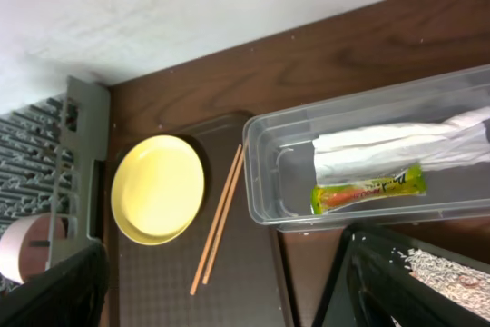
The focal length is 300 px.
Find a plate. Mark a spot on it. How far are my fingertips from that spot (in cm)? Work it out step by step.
Where the fingertips would meet: at (223, 270), depth ≈ 9.5 cm
Plate: at (159, 178), depth ≈ 51.9 cm
Ahead = object depth − fingertip depth = 51.9 − 9.5 = 42.4 cm
Right of the fingertips ≈ -11.4 cm
Down from the fingertips ≈ -0.6 cm
Straight-line distance = √(ahead² + right² + down²) = √(42.4² + (-11.4)² + (-0.6)²) = 43.9 cm
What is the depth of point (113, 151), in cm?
58.3
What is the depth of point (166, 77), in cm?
58.0
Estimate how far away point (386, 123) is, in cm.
37.1
